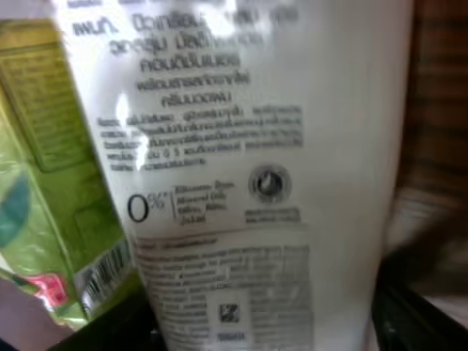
Q1. How far to the left or right of where the gripper is pointing is the white tube near (249, 146) (mm)? Tell me briefly.
A1. Probably 4 millimetres left.

Q2. The white tube near (249, 146) is how far from the camera (mm)? Tell me briefly.
A2. Around 58 millimetres.

